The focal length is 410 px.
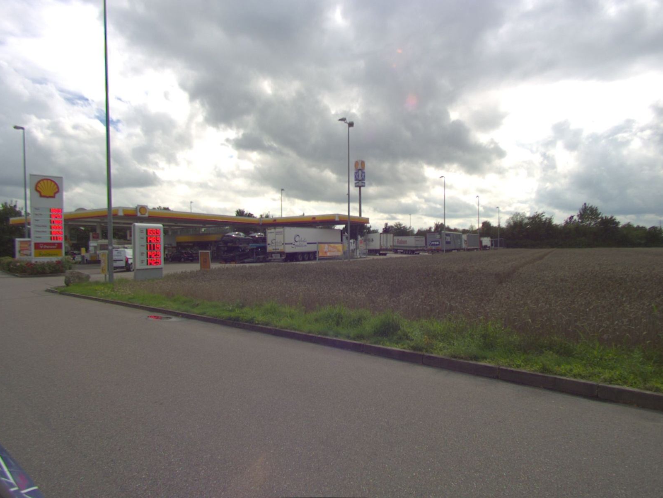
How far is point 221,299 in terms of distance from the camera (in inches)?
456

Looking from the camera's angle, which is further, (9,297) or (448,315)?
(9,297)

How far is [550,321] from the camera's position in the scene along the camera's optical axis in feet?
20.1

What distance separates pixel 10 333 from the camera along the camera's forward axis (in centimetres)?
790

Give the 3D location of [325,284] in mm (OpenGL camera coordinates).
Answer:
(-158, -965, -11410)

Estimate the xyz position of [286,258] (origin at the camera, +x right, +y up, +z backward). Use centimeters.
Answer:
(-549, -118, -5067)

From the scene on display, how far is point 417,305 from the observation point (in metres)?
7.91

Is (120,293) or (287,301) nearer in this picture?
(287,301)

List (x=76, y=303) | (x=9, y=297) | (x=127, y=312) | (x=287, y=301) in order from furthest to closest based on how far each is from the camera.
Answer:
(x=9, y=297) → (x=76, y=303) → (x=127, y=312) → (x=287, y=301)

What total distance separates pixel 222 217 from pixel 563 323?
50335mm

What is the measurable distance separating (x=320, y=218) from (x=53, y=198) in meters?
30.6

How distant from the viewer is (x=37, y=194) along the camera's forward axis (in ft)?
97.6

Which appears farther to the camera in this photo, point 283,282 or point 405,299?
point 283,282

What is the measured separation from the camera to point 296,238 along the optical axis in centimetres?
4916

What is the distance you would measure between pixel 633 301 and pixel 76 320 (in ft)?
35.4

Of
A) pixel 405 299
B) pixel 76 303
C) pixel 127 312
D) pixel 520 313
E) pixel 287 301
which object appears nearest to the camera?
pixel 520 313

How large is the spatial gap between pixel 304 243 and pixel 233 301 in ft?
131

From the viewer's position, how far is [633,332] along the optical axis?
18.5 feet

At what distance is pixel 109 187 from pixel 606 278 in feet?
58.1

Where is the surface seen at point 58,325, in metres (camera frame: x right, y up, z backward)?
(-5.72, -1.57, -8.57)

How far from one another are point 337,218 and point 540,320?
47.3 metres

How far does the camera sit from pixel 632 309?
19.2 ft

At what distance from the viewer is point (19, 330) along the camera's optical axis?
8.18 m
